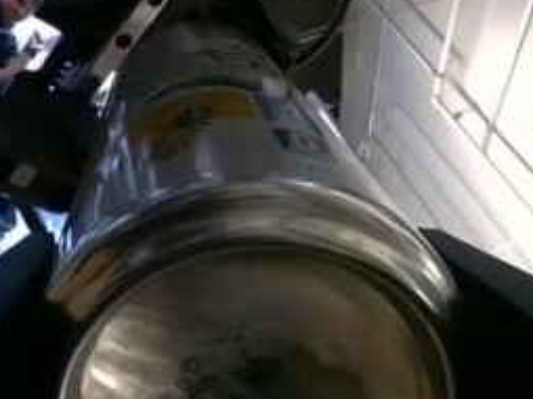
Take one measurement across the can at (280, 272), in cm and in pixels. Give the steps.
Real span ~ 4.4 cm
Edges: (57, 272), (445, 272)
Span in the image = 445 - 57 = 388 px
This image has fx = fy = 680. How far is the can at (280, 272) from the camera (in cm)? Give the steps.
Depth = focal length * real span / span in the image = 680 * 4.4 / 388 = 7.7 cm
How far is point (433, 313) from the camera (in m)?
0.076
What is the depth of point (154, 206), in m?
0.078
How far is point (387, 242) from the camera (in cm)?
7.6
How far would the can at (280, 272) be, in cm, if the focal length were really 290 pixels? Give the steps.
Depth = focal length * real span / span in the image = 290 * 4.4 / 388 = 3.3 cm
